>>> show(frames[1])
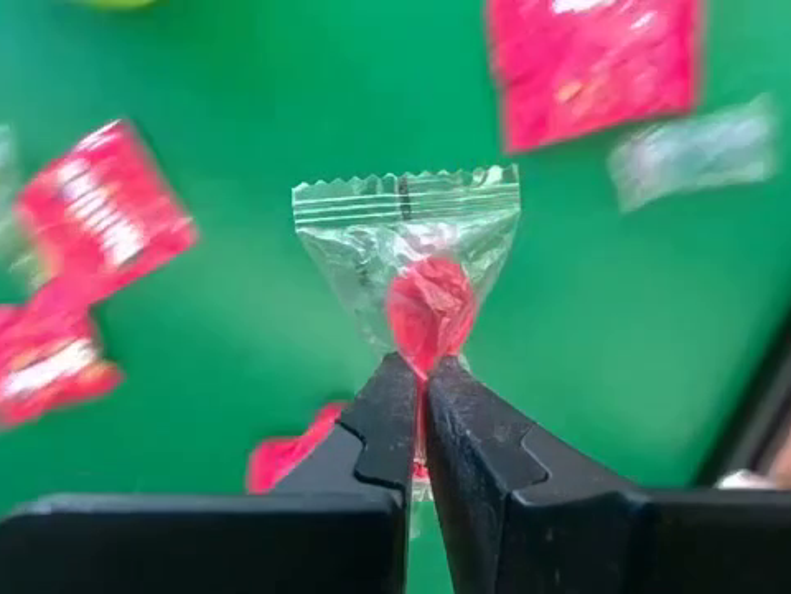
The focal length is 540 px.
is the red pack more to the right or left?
Left.
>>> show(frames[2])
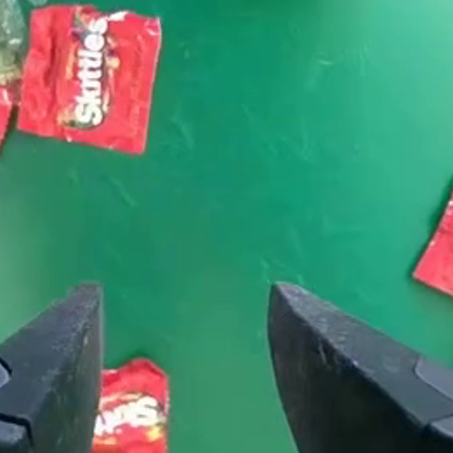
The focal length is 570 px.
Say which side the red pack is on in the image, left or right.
Left.
